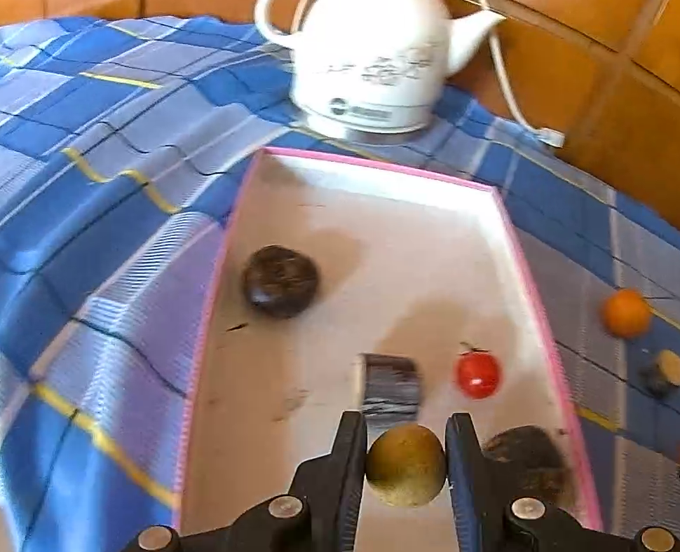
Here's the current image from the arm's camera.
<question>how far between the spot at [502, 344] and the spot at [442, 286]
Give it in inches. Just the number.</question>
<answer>2.2</answer>
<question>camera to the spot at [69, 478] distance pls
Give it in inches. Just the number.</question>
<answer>6.5</answer>
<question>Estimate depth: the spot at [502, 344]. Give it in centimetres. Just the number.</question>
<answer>25.6</answer>
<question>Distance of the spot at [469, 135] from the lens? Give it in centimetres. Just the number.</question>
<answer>46.9</answer>
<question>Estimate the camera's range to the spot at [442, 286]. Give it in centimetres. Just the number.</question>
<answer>28.2</answer>
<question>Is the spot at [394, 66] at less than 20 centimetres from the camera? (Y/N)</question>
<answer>N</answer>
